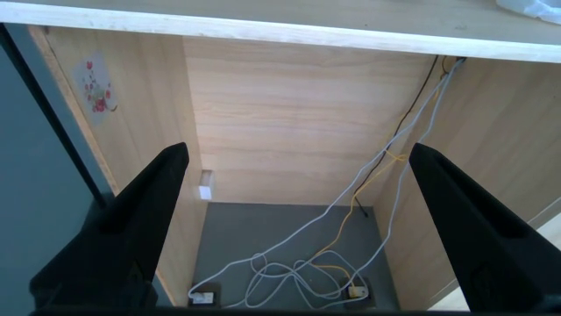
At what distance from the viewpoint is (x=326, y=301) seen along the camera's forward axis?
3.431ft

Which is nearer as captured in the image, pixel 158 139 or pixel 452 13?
pixel 452 13

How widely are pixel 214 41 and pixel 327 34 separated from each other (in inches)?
24.42

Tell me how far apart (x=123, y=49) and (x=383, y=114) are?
30.35 inches

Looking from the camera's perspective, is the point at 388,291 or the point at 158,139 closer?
the point at 158,139

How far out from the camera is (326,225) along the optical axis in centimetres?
123.1

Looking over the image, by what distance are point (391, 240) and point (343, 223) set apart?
0.203 meters

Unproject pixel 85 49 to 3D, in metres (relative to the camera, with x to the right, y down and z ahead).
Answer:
(-0.246, -0.147, 0.363)

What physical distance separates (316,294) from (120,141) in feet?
2.840

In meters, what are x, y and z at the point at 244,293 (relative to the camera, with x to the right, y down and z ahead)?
(-0.130, 0.456, 1.043)

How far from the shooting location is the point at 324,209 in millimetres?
1277

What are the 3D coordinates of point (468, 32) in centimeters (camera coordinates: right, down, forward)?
(16.1, -11.4, 24.7)

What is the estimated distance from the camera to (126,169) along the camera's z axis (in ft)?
1.615

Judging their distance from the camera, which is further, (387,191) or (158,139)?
(387,191)

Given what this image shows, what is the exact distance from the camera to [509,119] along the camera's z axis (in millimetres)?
638

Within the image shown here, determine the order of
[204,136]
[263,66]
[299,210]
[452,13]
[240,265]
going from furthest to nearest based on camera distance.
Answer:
[299,210]
[240,265]
[204,136]
[263,66]
[452,13]

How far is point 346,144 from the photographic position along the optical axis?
1047 mm

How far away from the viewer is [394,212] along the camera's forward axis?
1.113 metres

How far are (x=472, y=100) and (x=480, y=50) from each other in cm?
60.0

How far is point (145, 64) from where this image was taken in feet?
1.789

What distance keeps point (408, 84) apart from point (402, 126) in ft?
0.504

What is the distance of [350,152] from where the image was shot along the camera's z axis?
1.073 m

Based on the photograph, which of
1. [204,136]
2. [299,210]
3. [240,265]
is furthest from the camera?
[299,210]
